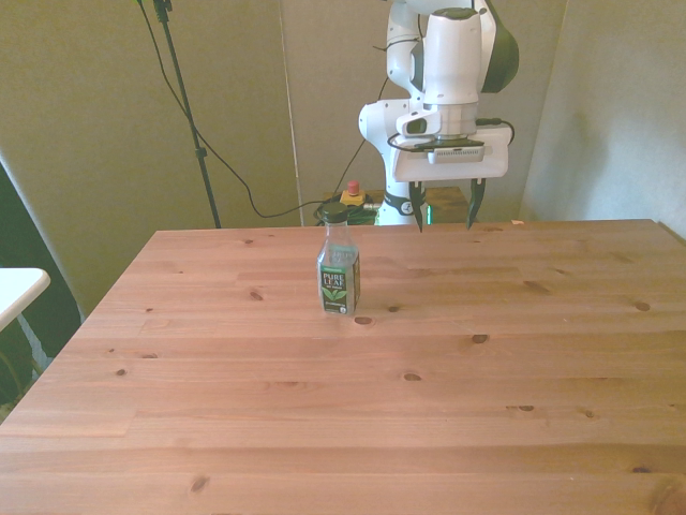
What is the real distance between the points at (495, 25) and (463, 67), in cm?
18.2
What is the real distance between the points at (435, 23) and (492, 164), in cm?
23.6
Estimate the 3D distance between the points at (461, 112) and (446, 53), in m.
0.087
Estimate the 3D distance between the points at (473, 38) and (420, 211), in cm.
27.9
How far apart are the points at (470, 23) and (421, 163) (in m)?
0.211
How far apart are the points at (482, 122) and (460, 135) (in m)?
0.058
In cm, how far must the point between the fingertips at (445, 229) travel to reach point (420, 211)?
6.2
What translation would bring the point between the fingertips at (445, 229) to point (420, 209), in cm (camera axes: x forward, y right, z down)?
-2.6, -5.0, -3.3
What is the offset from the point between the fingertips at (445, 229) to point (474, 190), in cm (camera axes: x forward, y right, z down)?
-4.5, 3.9, -6.4
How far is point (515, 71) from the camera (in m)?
0.708
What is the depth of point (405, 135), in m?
0.674
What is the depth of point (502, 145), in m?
0.688
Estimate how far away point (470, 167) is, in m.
0.706
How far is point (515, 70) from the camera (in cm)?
70.6
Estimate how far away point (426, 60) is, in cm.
64.6
